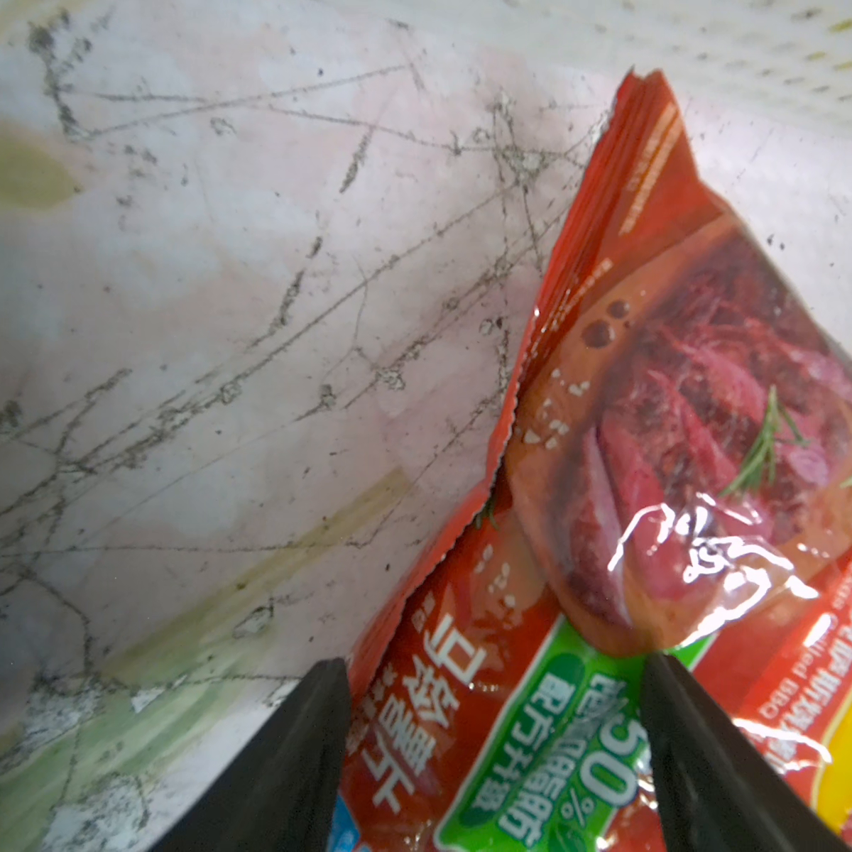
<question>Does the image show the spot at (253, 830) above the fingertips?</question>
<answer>No.</answer>
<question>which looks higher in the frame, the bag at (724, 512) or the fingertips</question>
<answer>The bag at (724, 512) is higher in the frame.</answer>
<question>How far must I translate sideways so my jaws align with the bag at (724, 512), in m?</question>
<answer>From here, 0.044m to the right.</answer>
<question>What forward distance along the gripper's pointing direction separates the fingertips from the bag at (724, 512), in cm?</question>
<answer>Still 1.3cm.</answer>
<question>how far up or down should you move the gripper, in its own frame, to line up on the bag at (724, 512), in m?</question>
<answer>You'd move 0.030m up.</answer>
